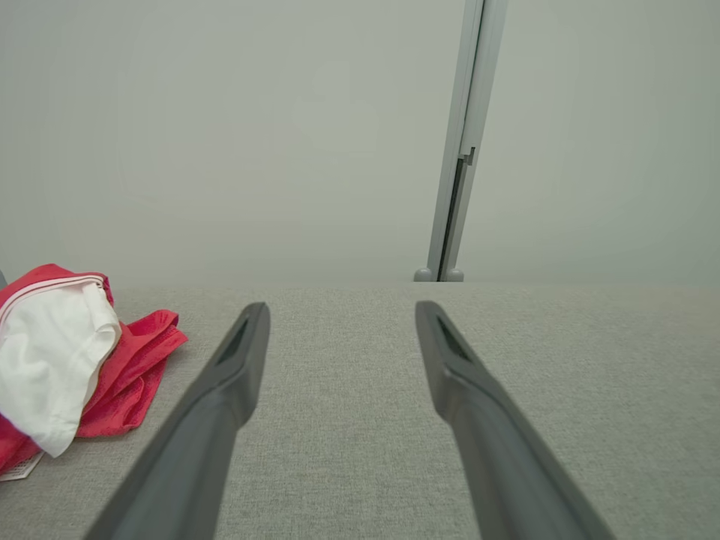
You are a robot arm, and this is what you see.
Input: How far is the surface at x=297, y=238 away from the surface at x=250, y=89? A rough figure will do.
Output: The distance is about 29 cm.
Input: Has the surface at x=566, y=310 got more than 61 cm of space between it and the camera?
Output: no
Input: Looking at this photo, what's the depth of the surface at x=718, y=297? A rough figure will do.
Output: 51 cm from the camera.
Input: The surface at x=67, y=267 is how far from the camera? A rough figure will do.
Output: It's 76 cm away.
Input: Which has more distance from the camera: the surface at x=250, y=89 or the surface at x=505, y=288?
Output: The surface at x=250, y=89.
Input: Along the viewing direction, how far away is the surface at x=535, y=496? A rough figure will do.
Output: Approximately 5 cm.
